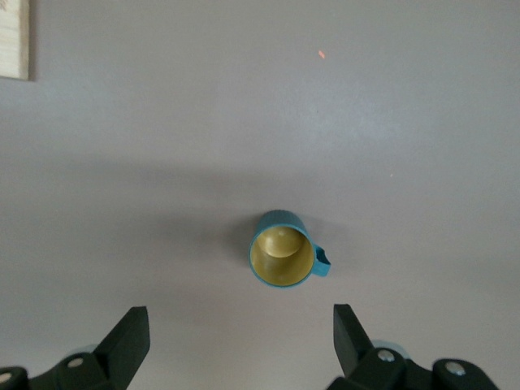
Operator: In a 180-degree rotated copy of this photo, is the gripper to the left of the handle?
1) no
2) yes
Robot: 1
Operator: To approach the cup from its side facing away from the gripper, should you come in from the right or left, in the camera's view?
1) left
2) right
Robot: 2
